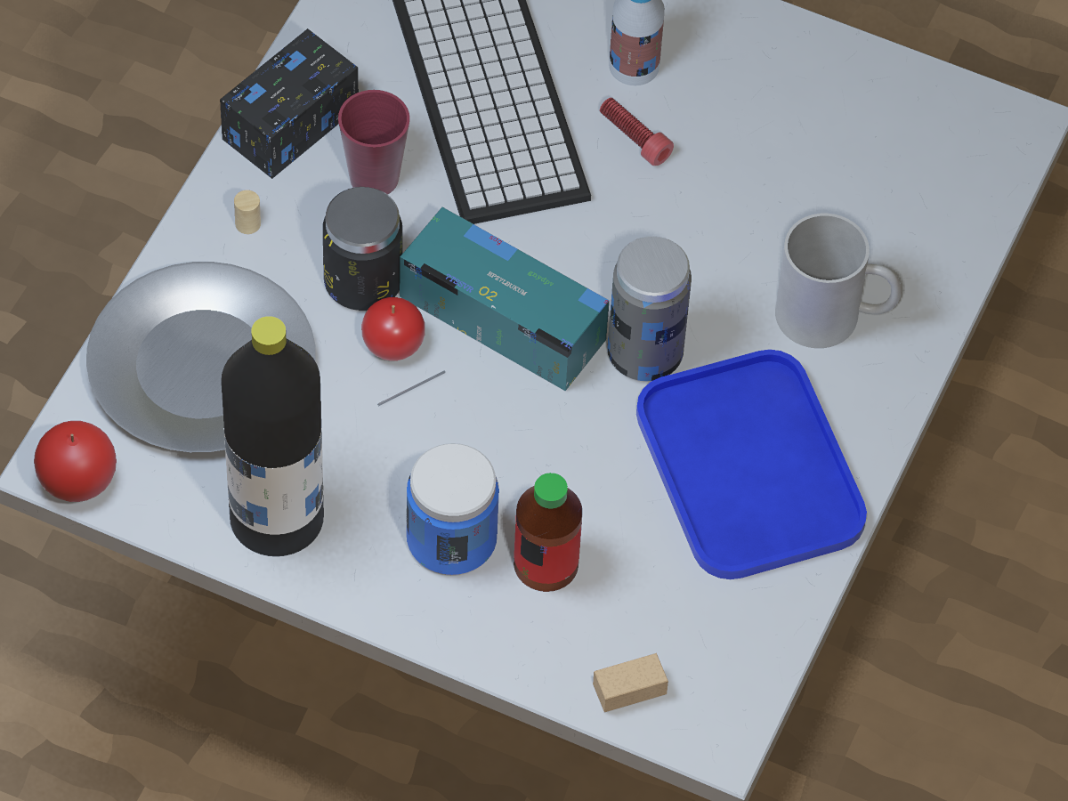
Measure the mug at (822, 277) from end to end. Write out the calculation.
Real span ≈ 11.9 cm
Edges: (790, 229), (855, 327)
Apparent span = √((855 − 790)² + (327 − 229)²) = 118 px
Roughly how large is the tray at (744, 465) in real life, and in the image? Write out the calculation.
Real span ≈ 17.4 cm
Edges: (669, 498), (831, 429)
Apparent span = √((831 − 669)² + (498 − 429)²) = 176 px
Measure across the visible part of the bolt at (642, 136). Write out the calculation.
Real span ≈ 8.5 cm
Edges: (603, 102), (667, 157)
Apparent span = √((667 − 603)² + (157 − 102)²) = 84 px
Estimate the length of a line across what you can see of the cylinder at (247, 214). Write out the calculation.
Real span ≈ 4.4 cm
Edges: (247, 190), (247, 233)
Apparent span = 233 − 190 = 43 px
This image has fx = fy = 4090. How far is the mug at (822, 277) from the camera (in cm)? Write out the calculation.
Depth = focal length × real span / apparent span = 4090 × 11.9 / 118 = 412.5 cm
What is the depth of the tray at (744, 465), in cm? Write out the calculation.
Depth = focal length × real span / apparent span = 4090 × 17.4 / 176 = 404.4 cm
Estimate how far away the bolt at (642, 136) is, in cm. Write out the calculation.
Depth = focal length × real span / apparent span = 4090 × 8.5 / 84 = 413.9 cm
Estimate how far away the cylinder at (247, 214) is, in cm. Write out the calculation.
Depth = focal length × real span / apparent span = 4090 × 4.4 / 43 = 418.5 cm
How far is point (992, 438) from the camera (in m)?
4.701
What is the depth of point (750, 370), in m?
3.918
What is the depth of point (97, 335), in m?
3.901
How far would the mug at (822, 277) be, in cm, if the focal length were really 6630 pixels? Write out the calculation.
Depth = focal length × real span / apparent span = 6630 × 11.9 / 118 = 668.6 cm
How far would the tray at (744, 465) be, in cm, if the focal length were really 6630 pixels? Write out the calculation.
Depth = focal length × real span / apparent span = 6630 × 17.4 / 176 = 655.5 cm
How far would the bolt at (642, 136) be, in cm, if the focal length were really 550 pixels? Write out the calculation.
Depth = focal length × real span / apparent span = 550 × 8.5 / 84 = 55.7 cm
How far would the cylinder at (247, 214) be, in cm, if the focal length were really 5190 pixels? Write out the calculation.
Depth = focal length × real span / apparent span = 5190 × 4.4 / 43 = 531.1 cm
